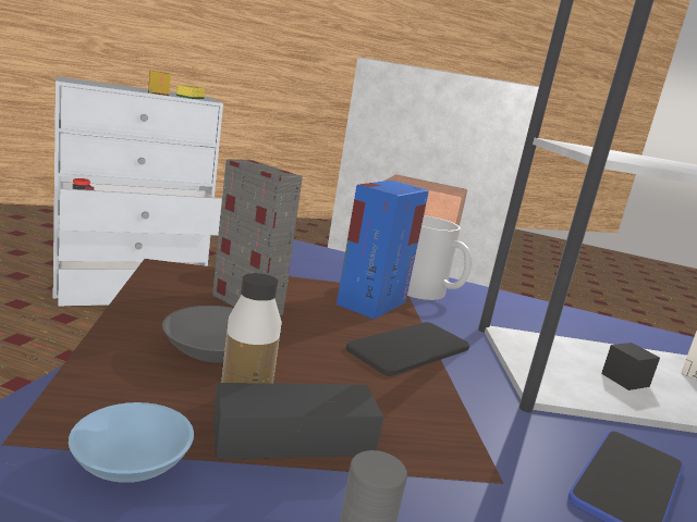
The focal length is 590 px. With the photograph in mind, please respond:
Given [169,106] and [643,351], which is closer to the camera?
[643,351]

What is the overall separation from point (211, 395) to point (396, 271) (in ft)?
1.082

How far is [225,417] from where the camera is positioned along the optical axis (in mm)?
440

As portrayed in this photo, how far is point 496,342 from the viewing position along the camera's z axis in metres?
0.740

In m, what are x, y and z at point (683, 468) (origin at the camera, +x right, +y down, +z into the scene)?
(0.306, 0.189, 0.535)

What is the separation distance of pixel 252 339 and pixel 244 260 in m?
0.235

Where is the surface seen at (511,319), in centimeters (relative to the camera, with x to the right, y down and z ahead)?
(23.7, 8.5, 85.1)

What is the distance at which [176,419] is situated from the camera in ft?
1.498

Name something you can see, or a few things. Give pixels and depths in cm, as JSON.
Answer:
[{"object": "bottle", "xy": [253, 332], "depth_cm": 48.1}, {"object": "box", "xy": [255, 227], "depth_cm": 68.4}, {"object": "bowl", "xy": [131, 440], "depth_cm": 44.9}]

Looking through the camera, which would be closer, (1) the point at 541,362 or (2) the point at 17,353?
(1) the point at 541,362

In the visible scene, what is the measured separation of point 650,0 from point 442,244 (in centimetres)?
42.5

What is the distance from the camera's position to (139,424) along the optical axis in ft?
1.506

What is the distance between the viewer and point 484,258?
8.593 ft

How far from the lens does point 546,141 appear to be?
26.21 inches

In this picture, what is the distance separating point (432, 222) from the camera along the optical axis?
36.05 inches

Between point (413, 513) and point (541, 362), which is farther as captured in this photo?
point (541, 362)

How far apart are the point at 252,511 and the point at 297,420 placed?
0.076m

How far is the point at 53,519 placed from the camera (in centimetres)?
37.5
